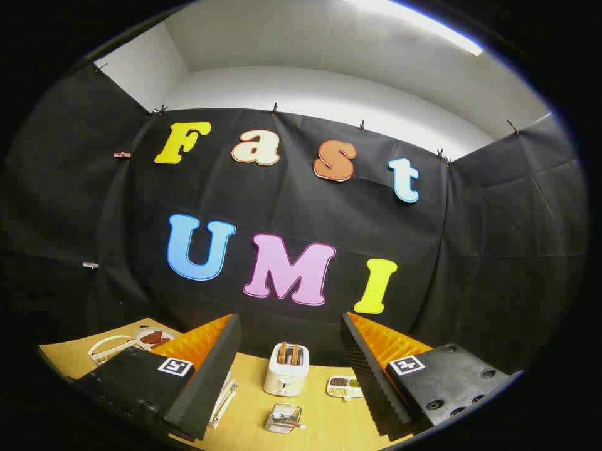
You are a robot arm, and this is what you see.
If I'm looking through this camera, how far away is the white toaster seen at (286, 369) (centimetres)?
About 44.4 centimetres.
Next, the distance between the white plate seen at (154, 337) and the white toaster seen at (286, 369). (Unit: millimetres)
About 563 millimetres.
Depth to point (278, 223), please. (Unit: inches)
About 34.3 inches.
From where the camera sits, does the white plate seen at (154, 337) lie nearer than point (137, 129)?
Yes.
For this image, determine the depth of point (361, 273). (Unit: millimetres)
About 857 millimetres.
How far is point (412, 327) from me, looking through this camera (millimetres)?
About 840 millimetres.
